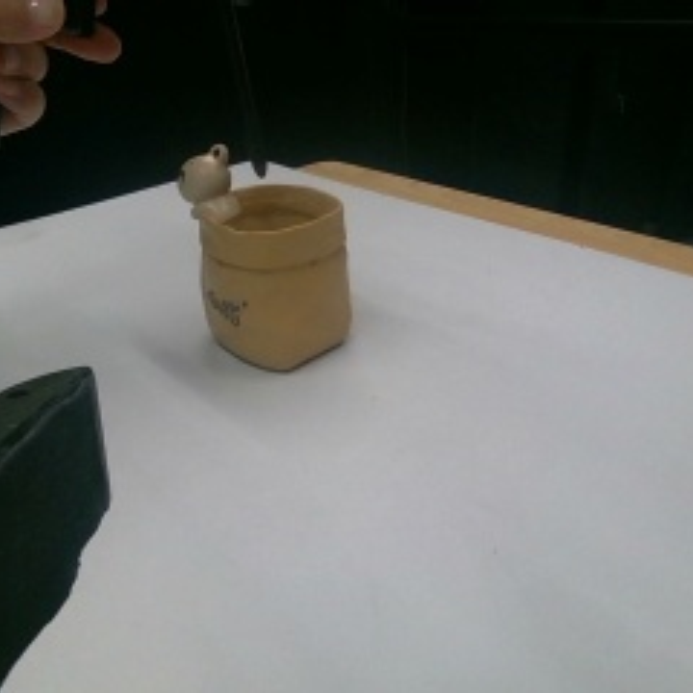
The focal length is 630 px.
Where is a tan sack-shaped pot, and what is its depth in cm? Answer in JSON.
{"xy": [278, 304], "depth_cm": 30.9}
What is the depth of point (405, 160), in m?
1.649
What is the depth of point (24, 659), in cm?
19.3
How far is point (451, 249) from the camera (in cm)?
45.9
